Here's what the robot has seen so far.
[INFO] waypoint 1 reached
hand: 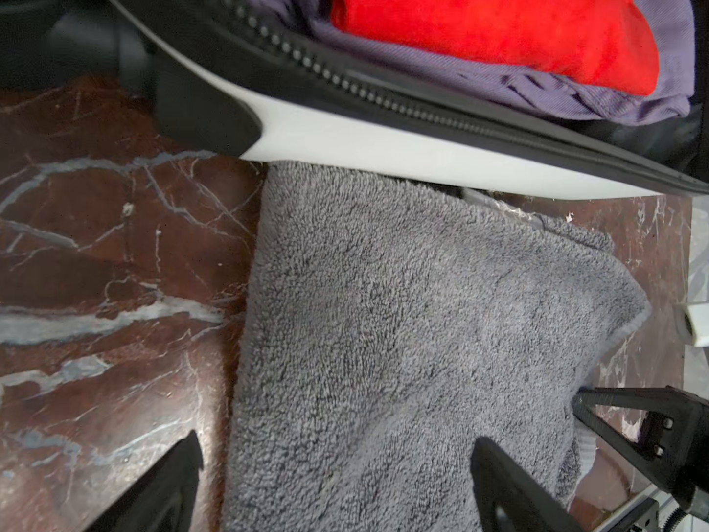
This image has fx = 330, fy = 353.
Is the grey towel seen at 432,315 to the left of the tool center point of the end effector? no
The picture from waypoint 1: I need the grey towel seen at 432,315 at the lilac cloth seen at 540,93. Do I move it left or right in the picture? right
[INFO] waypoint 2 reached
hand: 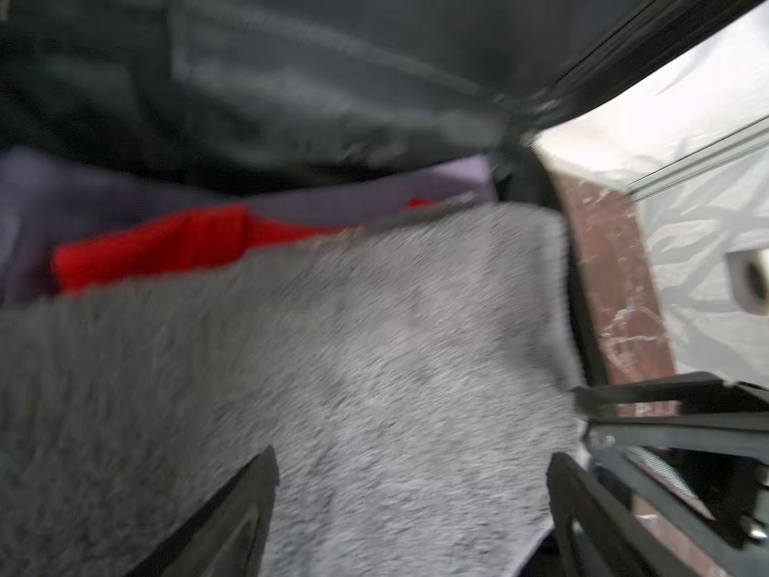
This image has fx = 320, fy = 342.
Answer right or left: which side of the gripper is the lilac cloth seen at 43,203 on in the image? left
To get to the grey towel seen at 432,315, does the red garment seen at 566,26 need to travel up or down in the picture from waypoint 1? down
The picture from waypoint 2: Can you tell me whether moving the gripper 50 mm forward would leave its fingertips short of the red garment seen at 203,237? yes
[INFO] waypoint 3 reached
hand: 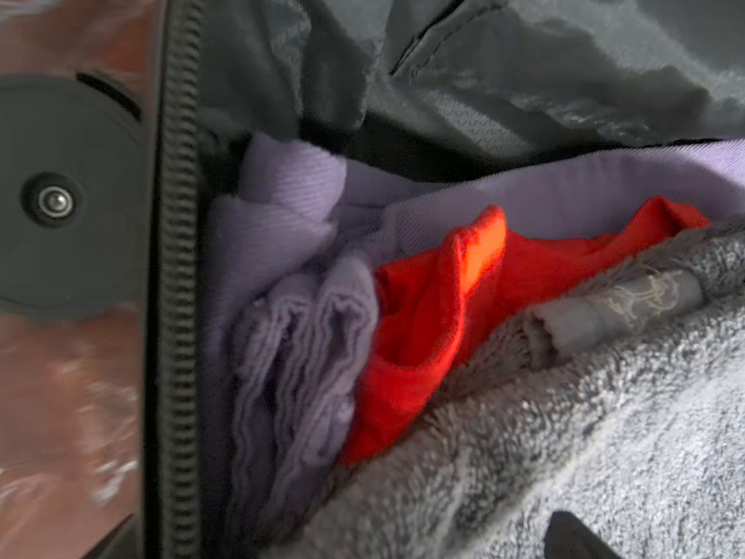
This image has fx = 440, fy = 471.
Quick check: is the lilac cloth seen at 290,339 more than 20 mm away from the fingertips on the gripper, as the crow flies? yes
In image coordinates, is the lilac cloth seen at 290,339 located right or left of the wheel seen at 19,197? right
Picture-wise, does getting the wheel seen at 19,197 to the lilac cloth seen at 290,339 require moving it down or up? down
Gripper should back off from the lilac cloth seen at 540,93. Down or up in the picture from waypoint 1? down
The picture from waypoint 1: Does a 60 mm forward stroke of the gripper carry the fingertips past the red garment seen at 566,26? no
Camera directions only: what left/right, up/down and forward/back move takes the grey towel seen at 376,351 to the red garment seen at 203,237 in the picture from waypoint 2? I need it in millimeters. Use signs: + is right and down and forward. [-84, -55, -12]
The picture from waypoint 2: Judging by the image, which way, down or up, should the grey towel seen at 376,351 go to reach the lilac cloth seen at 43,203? up
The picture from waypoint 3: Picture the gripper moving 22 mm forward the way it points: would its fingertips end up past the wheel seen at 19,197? no
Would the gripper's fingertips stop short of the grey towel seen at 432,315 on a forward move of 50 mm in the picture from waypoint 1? yes
